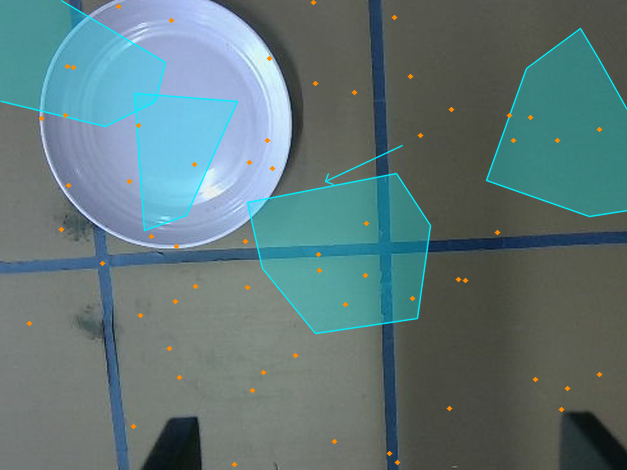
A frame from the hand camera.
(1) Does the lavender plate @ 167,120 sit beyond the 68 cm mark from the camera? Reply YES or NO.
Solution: NO
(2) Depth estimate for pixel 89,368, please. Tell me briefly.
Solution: Measured from the camera, pixel 89,368 is 53.0 cm away.
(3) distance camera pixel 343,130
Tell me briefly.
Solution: Pixel 343,130 is at a depth of 47.8 cm.
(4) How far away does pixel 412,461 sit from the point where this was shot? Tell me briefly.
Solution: Along the camera's viewing axis, pixel 412,461 is 52.4 cm out.
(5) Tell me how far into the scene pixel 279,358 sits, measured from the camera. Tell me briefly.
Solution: From the lens, pixel 279,358 is about 51.6 cm away.
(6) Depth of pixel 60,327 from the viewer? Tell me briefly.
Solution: The range from the camera to pixel 60,327 is 52.6 cm.
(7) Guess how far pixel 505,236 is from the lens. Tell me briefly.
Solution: Relative to the camera, pixel 505,236 sits at a depth of 48.4 cm.
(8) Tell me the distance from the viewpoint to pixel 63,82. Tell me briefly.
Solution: Pixel 63,82 has a depth from the camera of 46.8 cm.
